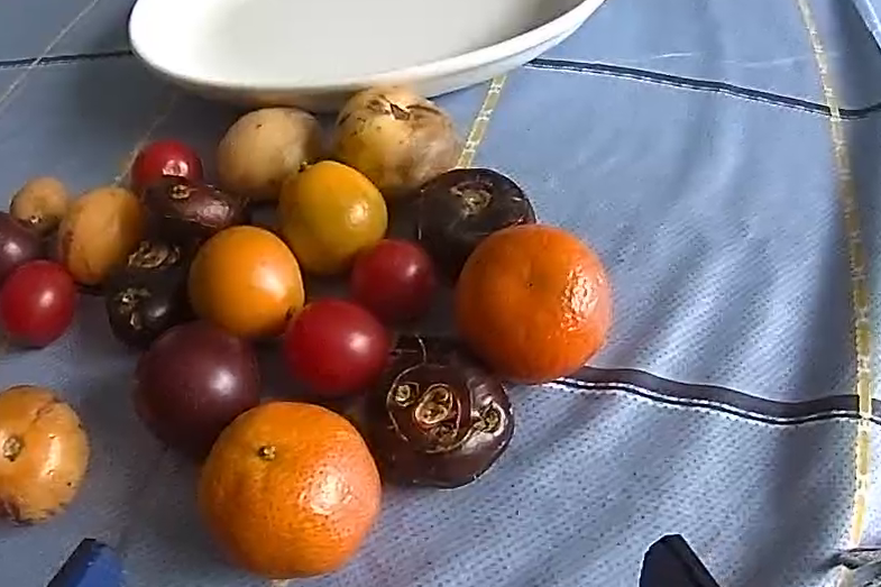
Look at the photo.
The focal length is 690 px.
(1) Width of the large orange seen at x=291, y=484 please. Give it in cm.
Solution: roughly 4.4 centimetres
